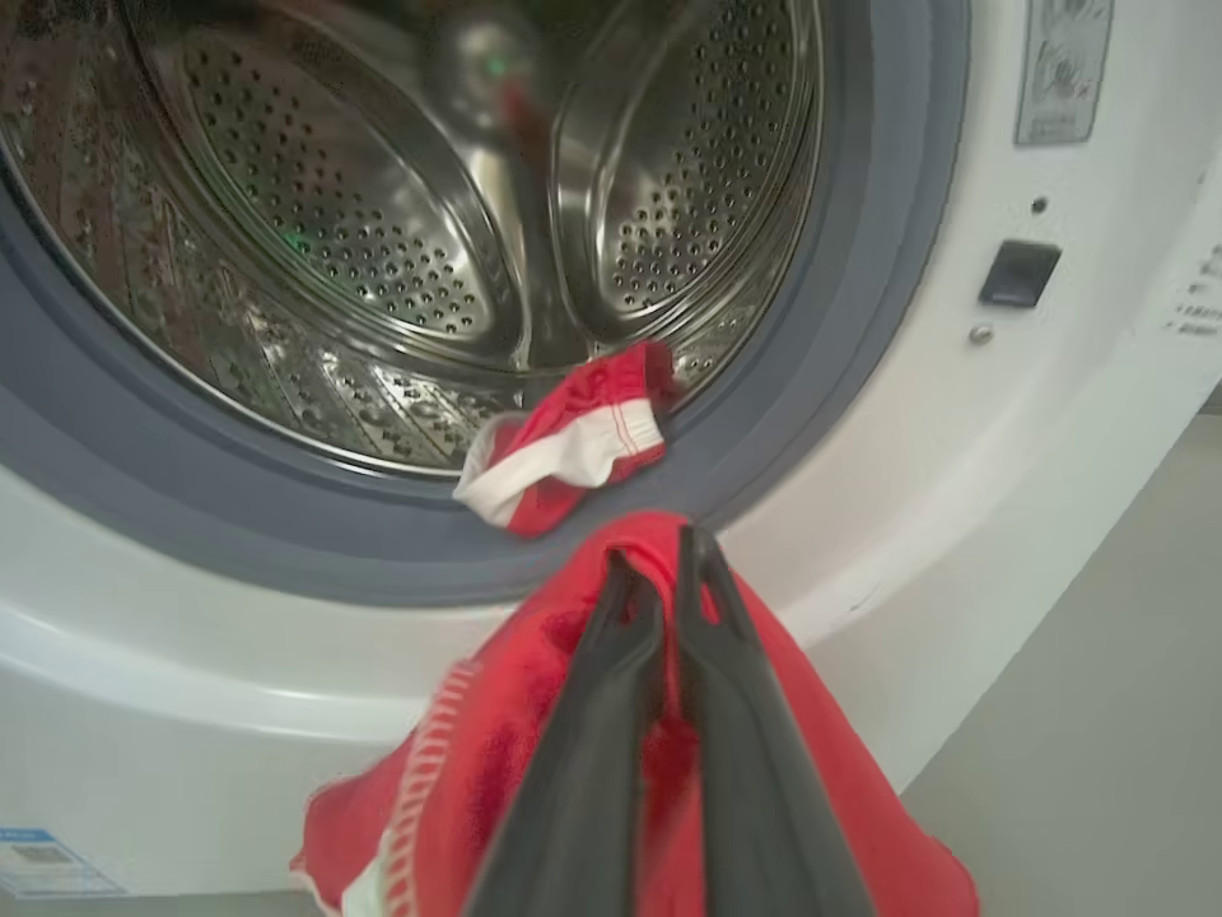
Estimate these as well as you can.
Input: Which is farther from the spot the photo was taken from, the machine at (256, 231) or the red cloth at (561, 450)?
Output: The machine
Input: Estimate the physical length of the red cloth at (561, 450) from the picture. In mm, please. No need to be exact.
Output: Roughly 112 mm
